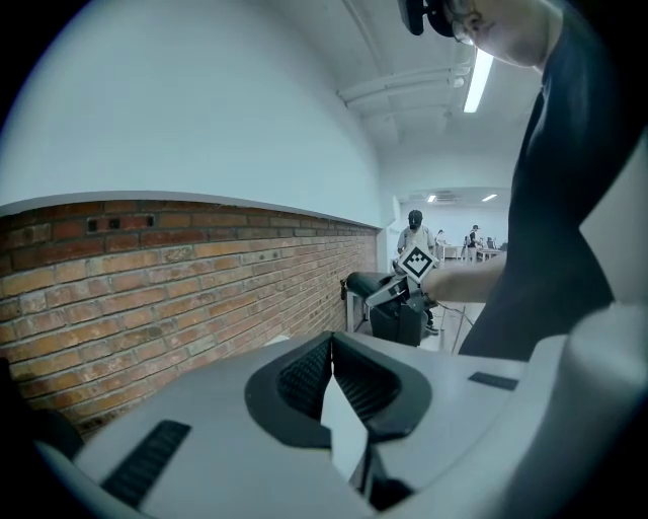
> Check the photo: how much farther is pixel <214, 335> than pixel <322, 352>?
around 0.403 m
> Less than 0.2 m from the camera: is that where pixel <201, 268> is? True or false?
false
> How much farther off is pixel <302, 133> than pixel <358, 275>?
around 0.322 m
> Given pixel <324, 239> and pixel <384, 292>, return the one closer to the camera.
pixel <384, 292>
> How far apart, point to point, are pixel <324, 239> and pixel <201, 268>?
around 0.887 m
